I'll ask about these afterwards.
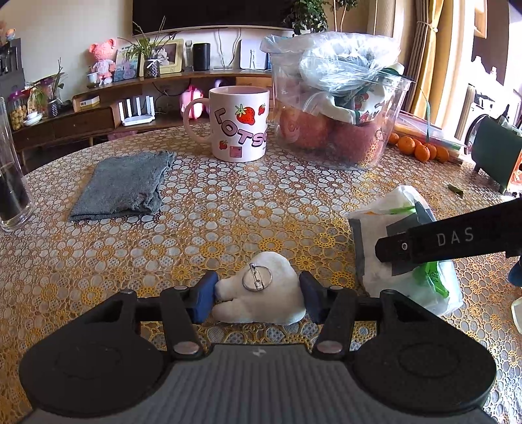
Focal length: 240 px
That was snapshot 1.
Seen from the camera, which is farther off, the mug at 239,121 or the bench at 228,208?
The mug sits farther back.
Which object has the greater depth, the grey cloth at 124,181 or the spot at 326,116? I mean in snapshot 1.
That's the spot at 326,116.
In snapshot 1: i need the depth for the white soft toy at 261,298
0.128 m, roughly.
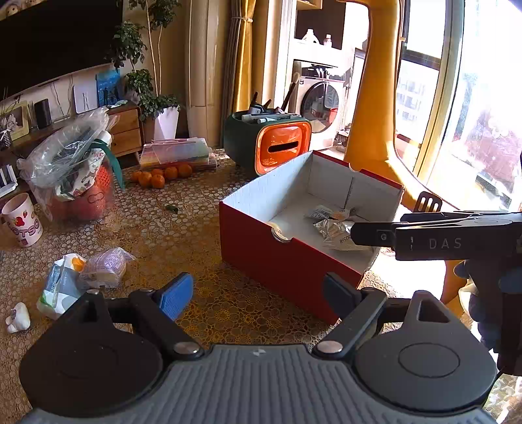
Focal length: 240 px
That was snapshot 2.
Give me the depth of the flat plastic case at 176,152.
Somewhere near 0.613 m.
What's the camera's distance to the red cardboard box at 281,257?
Estimated at 0.300 m.
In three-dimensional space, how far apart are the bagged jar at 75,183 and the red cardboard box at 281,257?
Just about 0.417 m.
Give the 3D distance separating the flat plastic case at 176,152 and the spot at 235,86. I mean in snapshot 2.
The distance is about 1.175 m.
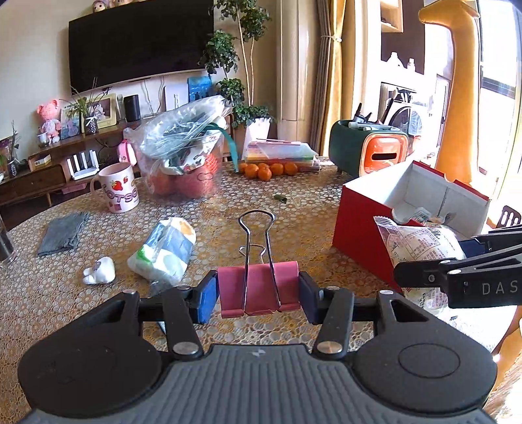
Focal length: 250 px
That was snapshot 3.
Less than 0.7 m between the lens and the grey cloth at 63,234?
yes
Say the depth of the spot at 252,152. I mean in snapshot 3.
Somewhere near 0.681 m.
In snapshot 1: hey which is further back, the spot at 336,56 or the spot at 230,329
The spot at 336,56 sits farther back.
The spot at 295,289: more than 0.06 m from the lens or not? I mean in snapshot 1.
yes
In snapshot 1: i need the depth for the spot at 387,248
Looks like 0.125 m.
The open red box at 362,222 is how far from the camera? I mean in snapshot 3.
Approximately 0.330 m.
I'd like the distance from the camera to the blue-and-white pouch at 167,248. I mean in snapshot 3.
It's 0.330 m away.
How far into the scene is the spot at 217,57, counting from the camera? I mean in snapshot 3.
Estimated at 1.493 m.
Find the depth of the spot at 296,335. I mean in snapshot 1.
I'd estimate 0.143 m.
